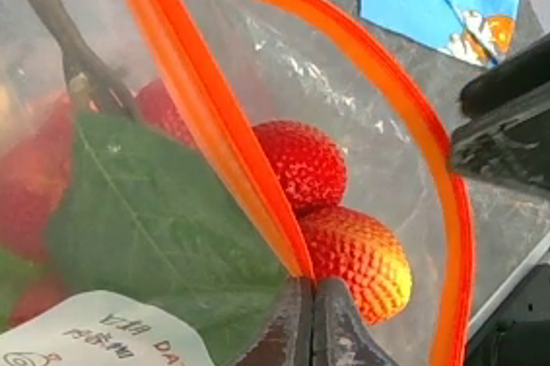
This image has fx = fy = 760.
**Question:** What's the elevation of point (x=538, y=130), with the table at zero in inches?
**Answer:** 9.2 inches

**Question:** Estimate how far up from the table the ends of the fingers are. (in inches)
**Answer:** 9.0 inches

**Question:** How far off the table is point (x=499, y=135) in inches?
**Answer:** 8.8 inches

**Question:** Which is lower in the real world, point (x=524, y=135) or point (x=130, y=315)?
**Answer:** point (x=130, y=315)

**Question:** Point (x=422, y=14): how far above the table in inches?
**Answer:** 0.0 inches

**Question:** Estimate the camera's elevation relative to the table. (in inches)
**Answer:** 13.4 inches

